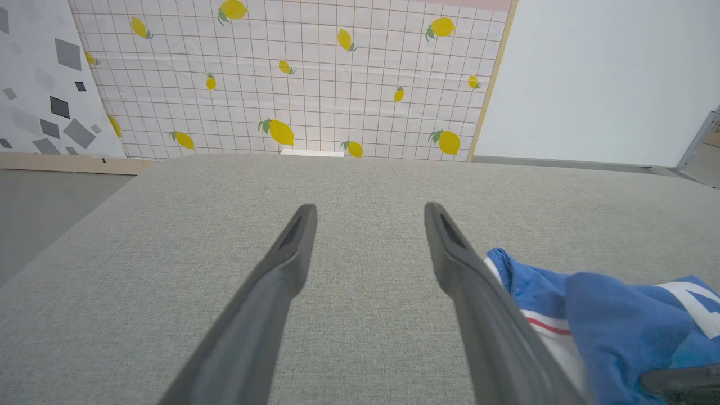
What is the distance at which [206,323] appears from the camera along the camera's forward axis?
20.1cm

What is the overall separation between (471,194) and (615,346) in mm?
217

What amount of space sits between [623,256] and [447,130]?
2.198ft

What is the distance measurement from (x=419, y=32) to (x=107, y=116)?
38.19 inches

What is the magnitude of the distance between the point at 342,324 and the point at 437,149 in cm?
80.8

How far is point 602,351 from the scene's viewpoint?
0.167m

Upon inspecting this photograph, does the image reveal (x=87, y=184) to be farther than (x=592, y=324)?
Yes

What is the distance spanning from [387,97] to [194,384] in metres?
0.850

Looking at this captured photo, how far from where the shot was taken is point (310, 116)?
0.858 meters

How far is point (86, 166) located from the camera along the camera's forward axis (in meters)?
0.930

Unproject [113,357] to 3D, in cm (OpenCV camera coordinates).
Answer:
(-16.7, 11.2, 17.9)

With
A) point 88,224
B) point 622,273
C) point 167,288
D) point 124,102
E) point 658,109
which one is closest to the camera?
point 167,288

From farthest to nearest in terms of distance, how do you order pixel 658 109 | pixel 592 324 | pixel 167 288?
pixel 658 109
pixel 167 288
pixel 592 324

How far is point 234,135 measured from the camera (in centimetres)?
88.5

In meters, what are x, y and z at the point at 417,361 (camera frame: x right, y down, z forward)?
(0.040, 0.114, 0.185)

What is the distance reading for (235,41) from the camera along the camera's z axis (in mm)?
738

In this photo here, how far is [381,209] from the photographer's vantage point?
0.318 metres

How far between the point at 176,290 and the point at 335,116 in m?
0.715

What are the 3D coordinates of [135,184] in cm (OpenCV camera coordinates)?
(-29.8, -1.1, 36.3)

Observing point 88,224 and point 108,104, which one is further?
point 108,104

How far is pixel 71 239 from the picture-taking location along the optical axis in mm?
273

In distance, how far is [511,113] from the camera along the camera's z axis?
3.363 ft
